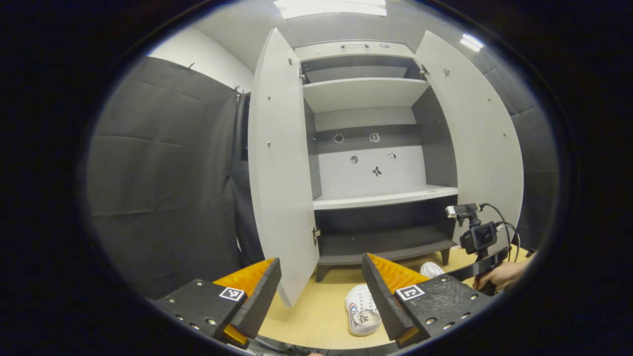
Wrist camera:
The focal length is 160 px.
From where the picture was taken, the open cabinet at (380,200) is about 41.9 cm away.
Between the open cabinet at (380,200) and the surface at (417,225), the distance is 33.6 cm.
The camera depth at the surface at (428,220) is 57.6 cm.
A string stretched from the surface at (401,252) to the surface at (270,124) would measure 51.4 cm.
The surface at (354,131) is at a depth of 67.9 cm.
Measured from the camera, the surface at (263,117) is 23.4 cm away.
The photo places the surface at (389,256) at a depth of 37.7 cm.
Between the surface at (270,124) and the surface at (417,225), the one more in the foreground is the surface at (270,124).
